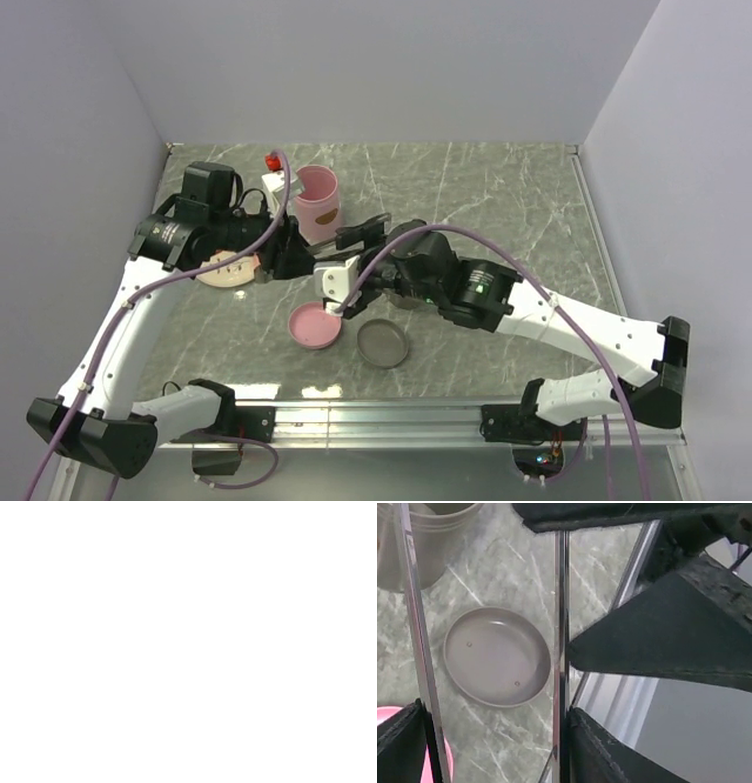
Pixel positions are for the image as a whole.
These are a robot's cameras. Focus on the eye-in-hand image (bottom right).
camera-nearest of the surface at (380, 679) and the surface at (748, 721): surface at (380, 679)
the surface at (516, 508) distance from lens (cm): 10.6
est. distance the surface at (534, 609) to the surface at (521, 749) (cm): 15.7
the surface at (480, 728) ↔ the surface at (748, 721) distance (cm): 37.5
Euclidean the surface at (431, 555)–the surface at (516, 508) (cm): 26.6
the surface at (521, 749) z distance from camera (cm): 44.6
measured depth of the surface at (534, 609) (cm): 49.1
